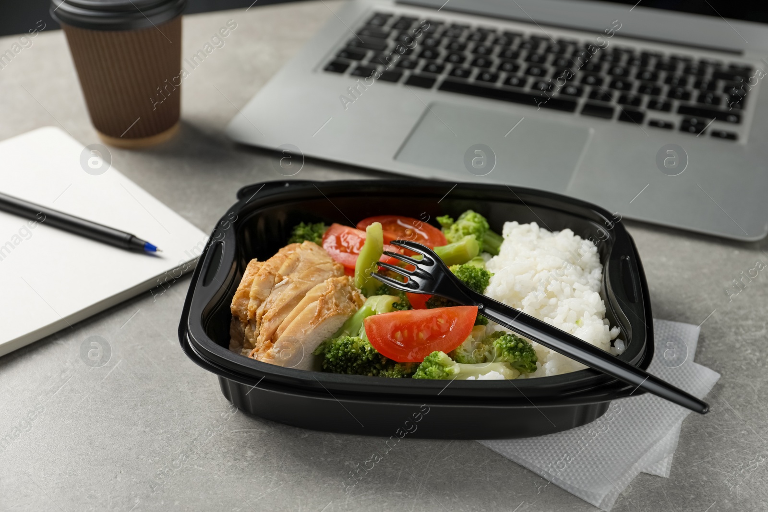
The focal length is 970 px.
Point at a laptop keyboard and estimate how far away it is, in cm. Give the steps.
Position in the image: (551, 74)
Edges: (348, 43), (744, 101)
Apparent span = sqrt((744 - 348)**2 + (101 - 43)**2) = 400 px
Physical span ~ 27.0 cm
Depth = focal length * physical span / apparent span = 970 * 27.0 / 400 = 65.5 cm
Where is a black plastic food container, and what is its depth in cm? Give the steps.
Position in the image: (405, 395)
Edges: (186, 303), (651, 334)
Apparent span = sqrt((651 - 186)**2 + (334 - 303)**2) = 466 px
Physical span ~ 20.9 cm
Depth = focal length * physical span / apparent span = 970 * 20.9 / 466 = 43.5 cm
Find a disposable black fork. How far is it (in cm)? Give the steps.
Position in the image: (524, 323)
Edges: (384, 252), (706, 410)
Apparent span = sqrt((706 - 384)**2 + (410 - 252)**2) = 359 px
Physical span ~ 15.7 cm
Depth = focal length * physical span / apparent span = 970 * 15.7 / 359 = 42.4 cm
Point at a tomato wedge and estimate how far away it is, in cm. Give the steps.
Position in the image: (419, 331)
Edges: (368, 339), (474, 323)
Apparent span = sqrt((474 - 368)**2 + (339 - 323)**2) = 107 px
Physical span ~ 4.8 cm
Depth = focal length * physical span / apparent span = 970 * 4.8 / 107 = 43.5 cm
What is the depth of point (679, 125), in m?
0.610
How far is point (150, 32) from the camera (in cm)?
57.8
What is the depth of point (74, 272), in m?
0.518
